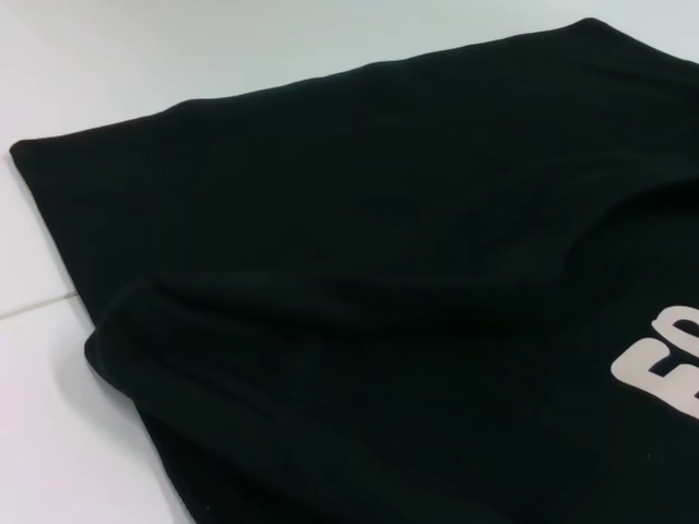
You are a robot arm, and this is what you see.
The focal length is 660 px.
- distance camera to the surface at (379,138): 17.6in.
- distance camera to the surface at (658,433): 10.1in.
- distance camera to the surface at (617,405): 10.5in.
- distance camera to the surface at (312,58): 22.2in.
- distance camera to the surface at (523,178): 16.0in.
- distance camera to the surface at (665,156): 17.0in.
- the surface at (424,23) distance from lens: 25.2in.
